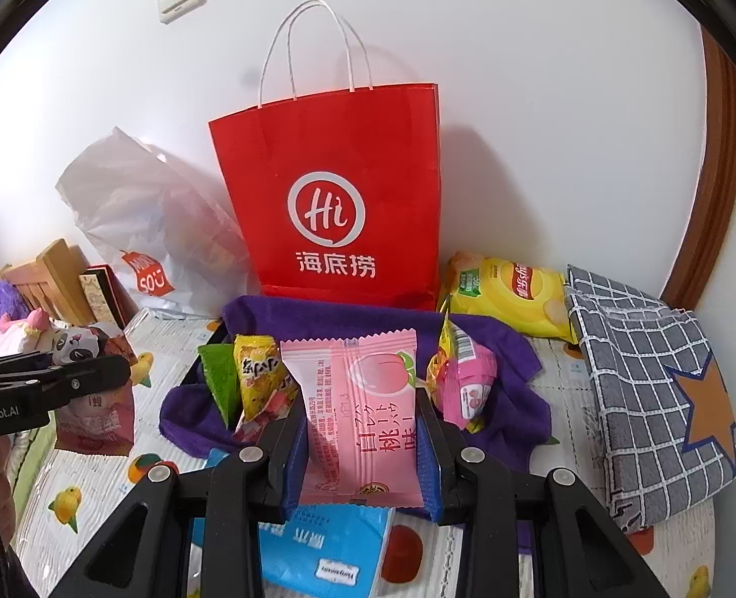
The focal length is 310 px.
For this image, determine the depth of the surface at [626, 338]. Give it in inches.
around 11.8 inches

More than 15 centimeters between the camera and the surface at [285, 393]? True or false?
true

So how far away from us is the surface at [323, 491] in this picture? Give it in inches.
around 3.7 inches

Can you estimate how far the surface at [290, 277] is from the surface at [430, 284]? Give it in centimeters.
around 16.9 centimeters

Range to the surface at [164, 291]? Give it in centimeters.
around 37.5 centimeters

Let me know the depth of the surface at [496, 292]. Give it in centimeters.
around 35.0 centimeters

